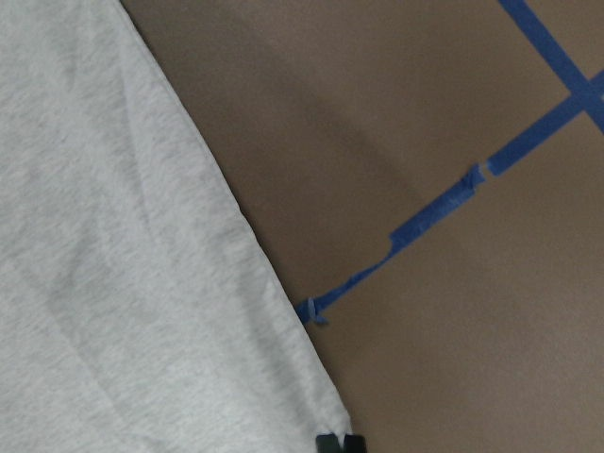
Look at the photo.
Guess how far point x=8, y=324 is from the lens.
around 22.6 centimetres
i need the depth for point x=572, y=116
around 21.6 centimetres
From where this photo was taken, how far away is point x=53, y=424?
around 22.5 centimetres
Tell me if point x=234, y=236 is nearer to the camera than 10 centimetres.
no
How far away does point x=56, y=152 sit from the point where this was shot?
around 22.5 centimetres
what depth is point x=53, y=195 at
around 22.5 centimetres
